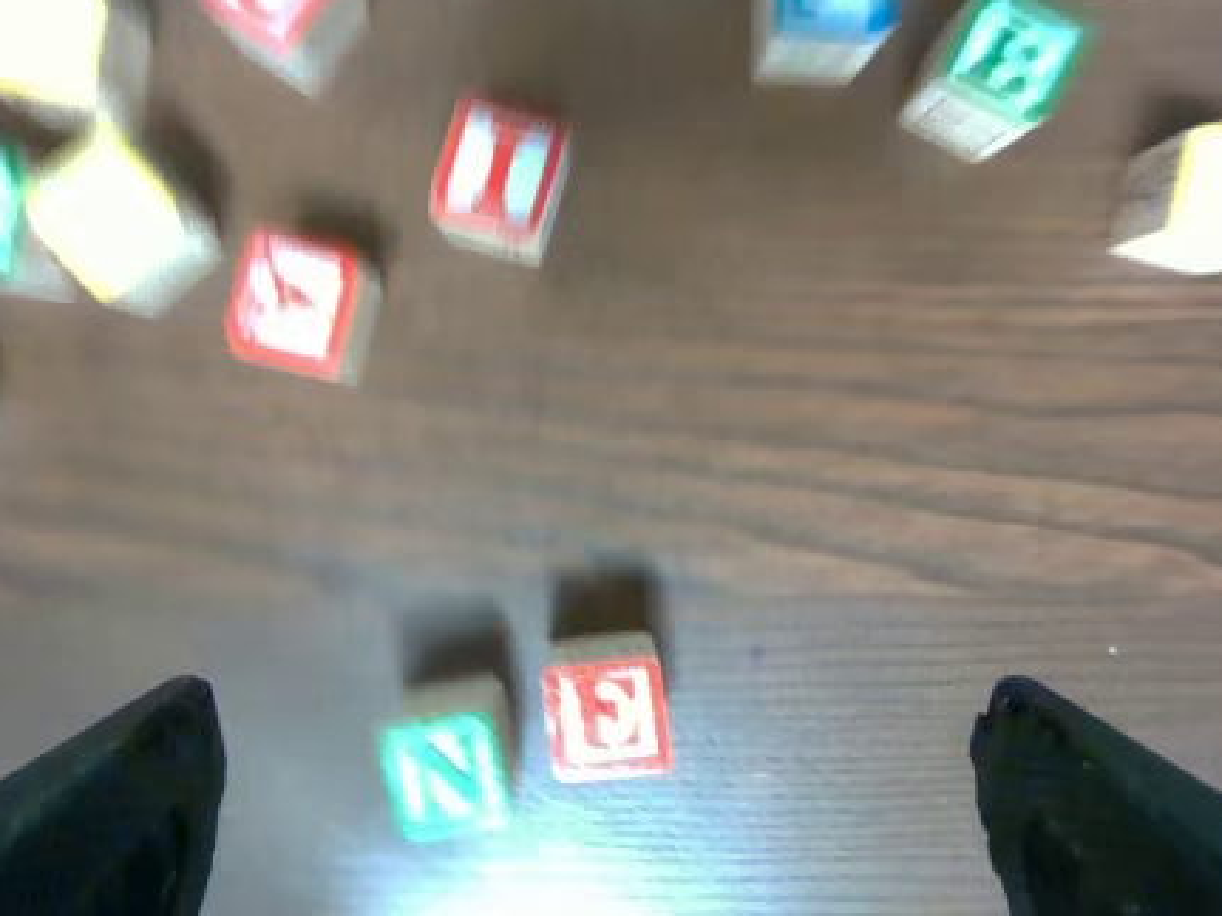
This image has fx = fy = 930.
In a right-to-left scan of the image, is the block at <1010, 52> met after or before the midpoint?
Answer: Before
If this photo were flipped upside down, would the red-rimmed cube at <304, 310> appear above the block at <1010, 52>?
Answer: Yes
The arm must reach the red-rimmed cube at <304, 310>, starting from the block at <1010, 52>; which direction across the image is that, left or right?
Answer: Left
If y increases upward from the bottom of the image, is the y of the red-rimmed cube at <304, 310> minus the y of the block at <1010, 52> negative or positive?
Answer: Negative
